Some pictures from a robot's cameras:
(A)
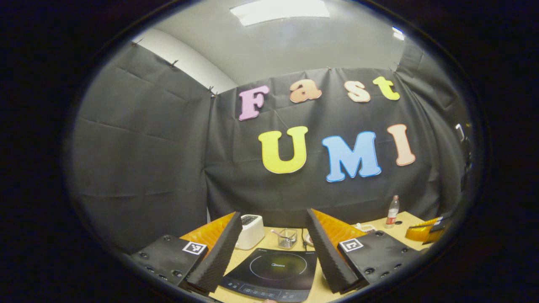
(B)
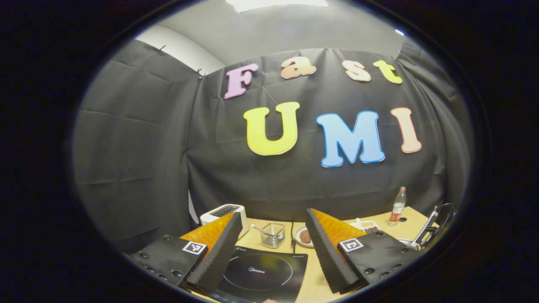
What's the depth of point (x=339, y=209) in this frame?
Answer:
23.2 inches
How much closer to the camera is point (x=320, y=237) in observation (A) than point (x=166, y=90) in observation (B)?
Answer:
24.9 inches
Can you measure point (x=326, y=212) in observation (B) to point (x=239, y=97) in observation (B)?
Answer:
39.2 inches
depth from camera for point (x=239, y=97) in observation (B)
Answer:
34.5 inches
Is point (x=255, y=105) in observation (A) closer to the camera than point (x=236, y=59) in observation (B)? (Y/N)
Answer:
Y
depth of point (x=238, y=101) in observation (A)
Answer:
46.1 inches
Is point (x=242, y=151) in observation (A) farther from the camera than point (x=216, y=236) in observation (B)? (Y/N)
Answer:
Y
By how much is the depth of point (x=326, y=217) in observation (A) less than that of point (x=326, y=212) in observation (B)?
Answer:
19.4 inches
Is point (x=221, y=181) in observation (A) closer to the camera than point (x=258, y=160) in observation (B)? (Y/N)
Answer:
N
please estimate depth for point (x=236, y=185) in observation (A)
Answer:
37.9 inches
